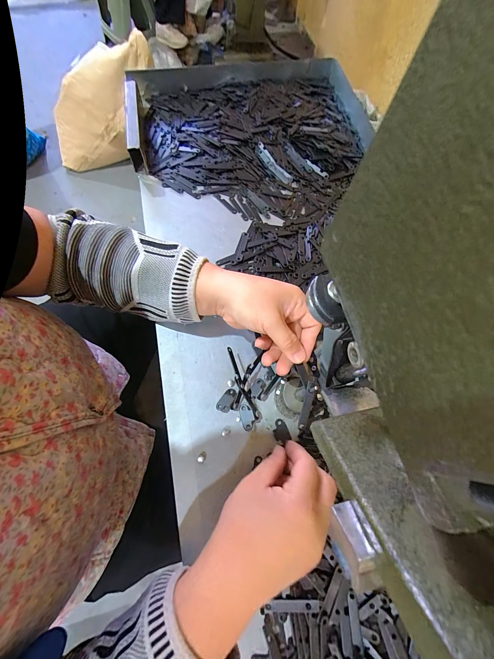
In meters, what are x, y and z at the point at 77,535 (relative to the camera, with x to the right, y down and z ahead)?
(-0.147, 0.178, 0.229)

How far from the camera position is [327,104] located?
0.49m

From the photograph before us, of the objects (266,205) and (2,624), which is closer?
(2,624)

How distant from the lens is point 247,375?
0.30 m

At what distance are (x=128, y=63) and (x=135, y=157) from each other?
1238mm

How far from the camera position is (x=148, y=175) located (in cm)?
42.3

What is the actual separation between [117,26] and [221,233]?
2387 mm

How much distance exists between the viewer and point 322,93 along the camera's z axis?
1.675ft

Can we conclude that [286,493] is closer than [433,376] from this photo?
No

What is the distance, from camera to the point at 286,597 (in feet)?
0.80

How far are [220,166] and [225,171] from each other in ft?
0.04

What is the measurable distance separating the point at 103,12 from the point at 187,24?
555 mm

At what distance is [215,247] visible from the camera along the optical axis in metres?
0.39

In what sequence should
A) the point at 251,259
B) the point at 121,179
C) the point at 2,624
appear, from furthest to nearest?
the point at 121,179, the point at 251,259, the point at 2,624

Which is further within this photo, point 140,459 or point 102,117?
point 102,117

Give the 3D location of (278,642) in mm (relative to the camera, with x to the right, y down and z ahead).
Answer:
(28, 278, 236)

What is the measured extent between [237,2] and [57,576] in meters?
2.86

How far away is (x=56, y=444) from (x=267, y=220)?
1.237ft

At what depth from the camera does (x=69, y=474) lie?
226mm

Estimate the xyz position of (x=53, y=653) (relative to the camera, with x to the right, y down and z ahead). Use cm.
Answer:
(-14.4, 24.1, 19.7)

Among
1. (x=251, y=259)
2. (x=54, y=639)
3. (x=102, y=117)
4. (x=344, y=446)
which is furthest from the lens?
(x=102, y=117)

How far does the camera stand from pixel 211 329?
339 millimetres

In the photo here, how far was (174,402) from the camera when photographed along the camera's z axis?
1.000 feet
